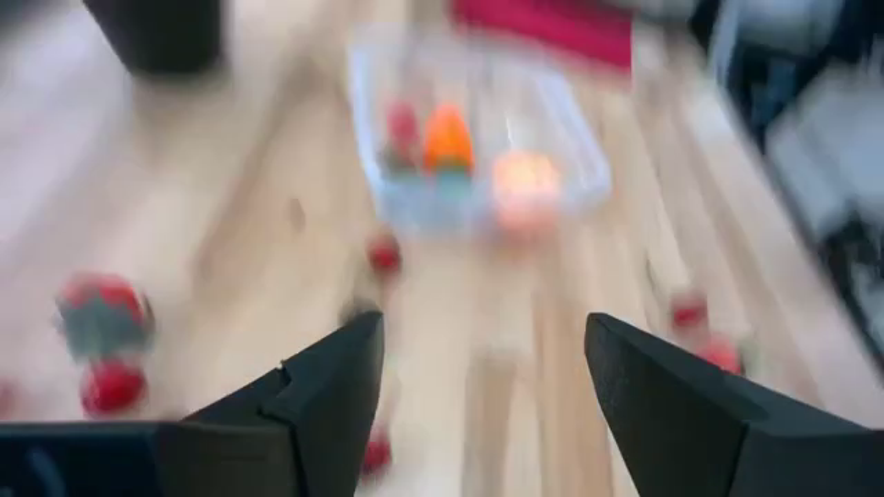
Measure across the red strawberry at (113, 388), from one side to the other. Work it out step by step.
Real span ≈ 2.4 cm
Edges: (104, 362), (120, 409)
Span in the image = sqrt((120 - 104)^2 + (409 - 362)^2) = 50 px
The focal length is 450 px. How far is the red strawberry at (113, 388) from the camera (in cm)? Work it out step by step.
Depth = focal length * real span / span in the image = 450 * 2.4 / 50 = 21.6 cm
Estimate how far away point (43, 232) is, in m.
0.245
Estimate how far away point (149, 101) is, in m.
0.317
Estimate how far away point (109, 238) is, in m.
0.250
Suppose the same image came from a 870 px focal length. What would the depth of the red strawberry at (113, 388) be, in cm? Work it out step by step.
Depth = focal length * real span / span in the image = 870 * 2.4 / 50 = 41.8 cm
